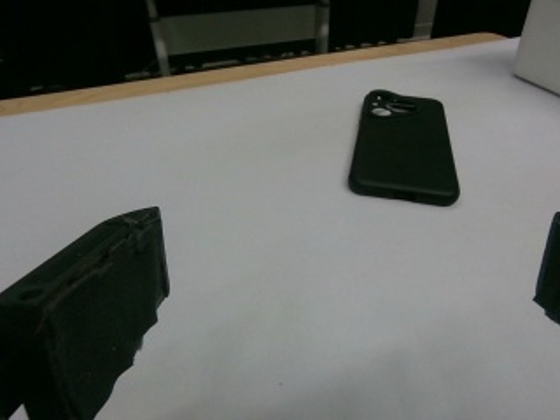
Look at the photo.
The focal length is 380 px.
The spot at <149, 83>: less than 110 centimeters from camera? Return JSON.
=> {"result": true}
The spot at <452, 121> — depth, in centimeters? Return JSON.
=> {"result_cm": 34.9}
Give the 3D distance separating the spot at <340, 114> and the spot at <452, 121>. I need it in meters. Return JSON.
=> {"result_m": 0.107}
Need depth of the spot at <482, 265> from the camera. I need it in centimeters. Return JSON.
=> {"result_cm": 21.0}
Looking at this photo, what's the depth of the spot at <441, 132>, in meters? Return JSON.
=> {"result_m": 0.312}
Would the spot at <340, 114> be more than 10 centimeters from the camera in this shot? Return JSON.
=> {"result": true}
